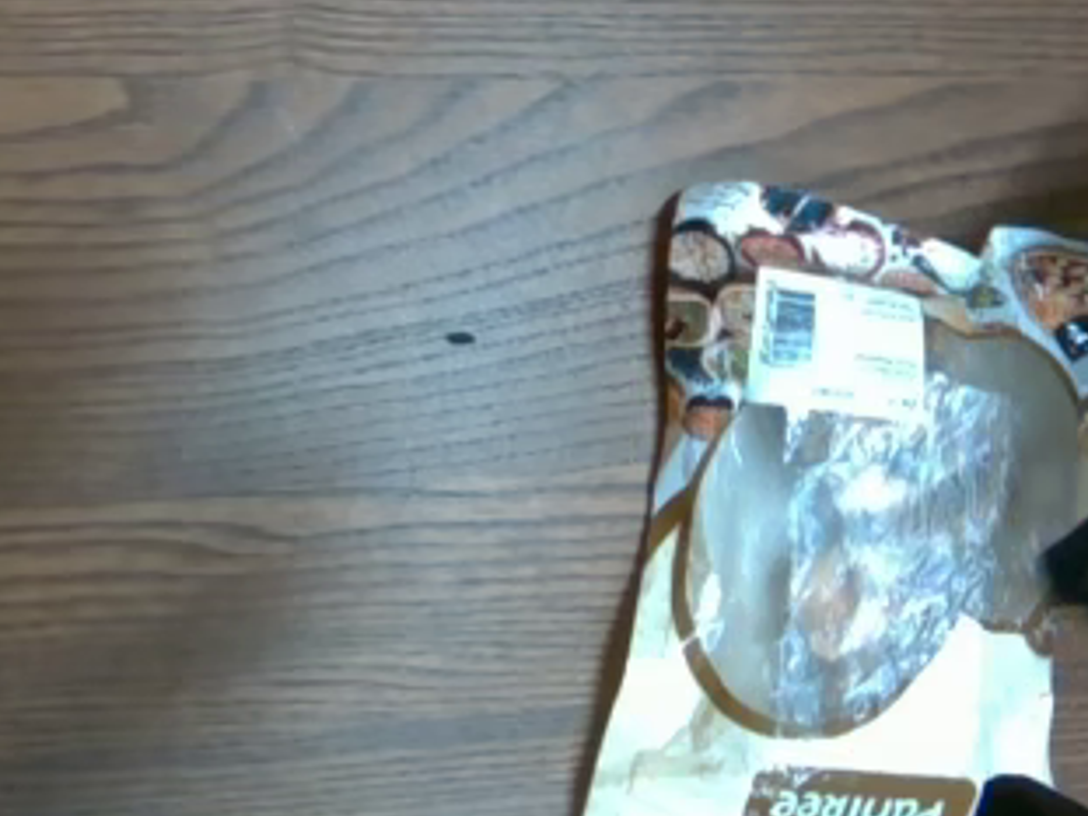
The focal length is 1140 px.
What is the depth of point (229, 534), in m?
0.335
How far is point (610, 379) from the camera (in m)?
0.352
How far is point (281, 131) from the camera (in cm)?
33.4
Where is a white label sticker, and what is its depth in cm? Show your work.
Position in the image: (837, 355)
Opposite edges: (831, 413), (847, 284)
Span in the image = √((847 - 831)² + (413 - 284)²) = 130 px
Real span ≈ 4.1 cm
Distance from the camera = focal length × real span / span in the image = 1140 × 4.1 / 130 = 36.0 cm
